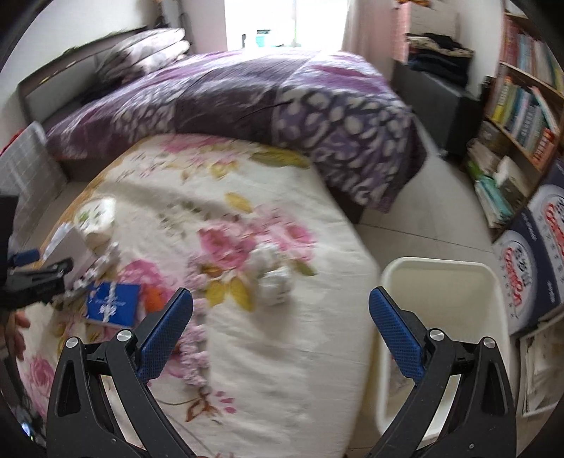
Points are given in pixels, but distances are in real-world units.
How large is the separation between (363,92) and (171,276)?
492 millimetres

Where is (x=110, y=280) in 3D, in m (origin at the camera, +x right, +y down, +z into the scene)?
(-0.233, 0.068, 0.221)

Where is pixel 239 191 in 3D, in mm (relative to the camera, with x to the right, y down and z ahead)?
(-61, -55, 308)

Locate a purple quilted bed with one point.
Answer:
(282, 102)

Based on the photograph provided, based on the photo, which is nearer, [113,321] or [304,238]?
[113,321]

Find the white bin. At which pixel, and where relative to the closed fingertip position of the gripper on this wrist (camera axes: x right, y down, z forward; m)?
(440, 310), offset (0.272, 0.103, 0.154)

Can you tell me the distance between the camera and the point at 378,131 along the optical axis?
13.98 inches

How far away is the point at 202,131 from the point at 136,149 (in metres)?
0.18

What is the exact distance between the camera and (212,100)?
0.41 metres

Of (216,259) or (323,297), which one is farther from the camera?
(216,259)

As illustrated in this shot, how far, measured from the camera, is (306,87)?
0.38 meters

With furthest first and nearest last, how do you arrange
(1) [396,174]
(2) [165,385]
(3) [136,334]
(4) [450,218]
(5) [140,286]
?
(4) [450,218] > (1) [396,174] > (5) [140,286] > (2) [165,385] > (3) [136,334]

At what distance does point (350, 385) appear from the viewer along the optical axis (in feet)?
0.52

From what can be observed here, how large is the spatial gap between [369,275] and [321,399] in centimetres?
14.5

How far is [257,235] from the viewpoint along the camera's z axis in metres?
0.26

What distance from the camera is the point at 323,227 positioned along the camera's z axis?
0.964 ft

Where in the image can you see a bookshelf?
[521, 105]

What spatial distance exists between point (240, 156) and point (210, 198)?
0.12 m

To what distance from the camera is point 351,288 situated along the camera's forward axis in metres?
0.22

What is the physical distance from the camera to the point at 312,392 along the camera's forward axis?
15.6 centimetres
